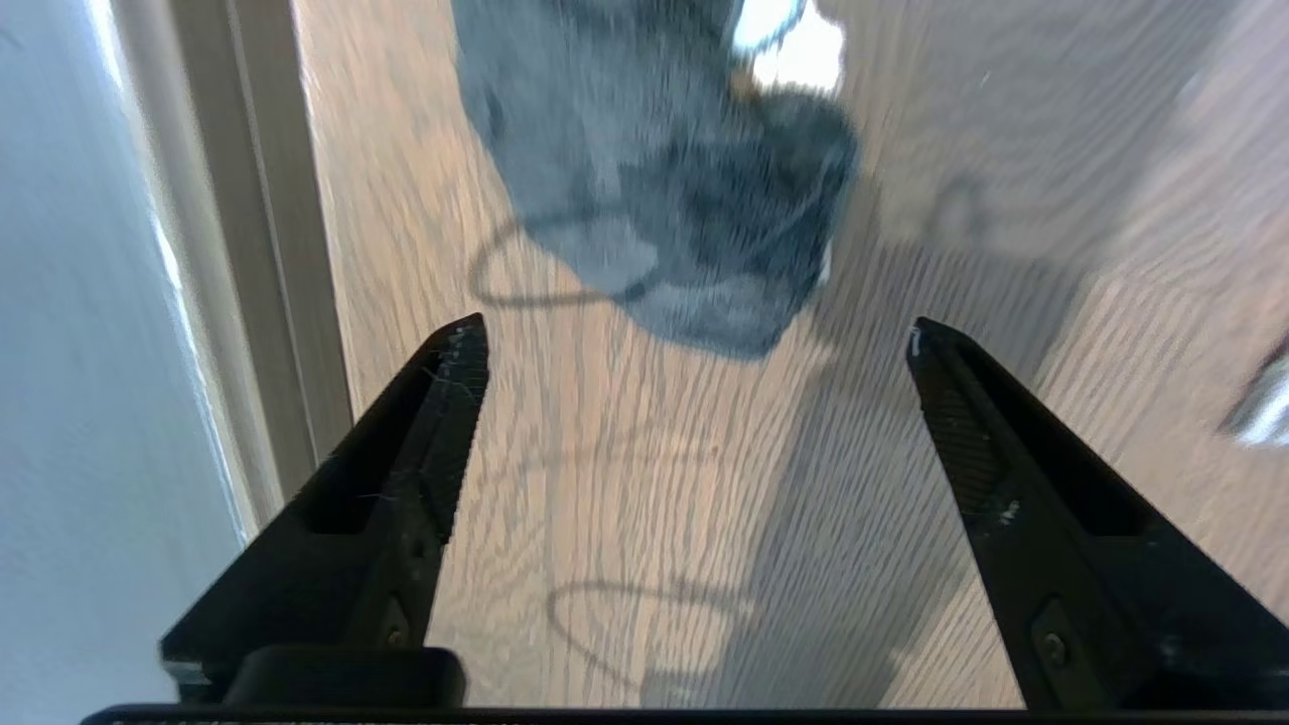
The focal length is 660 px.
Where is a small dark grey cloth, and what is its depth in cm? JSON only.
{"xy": [691, 179], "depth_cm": 21.1}
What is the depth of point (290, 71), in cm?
26.3
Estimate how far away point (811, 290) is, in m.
0.27
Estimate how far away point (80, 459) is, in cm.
23.5
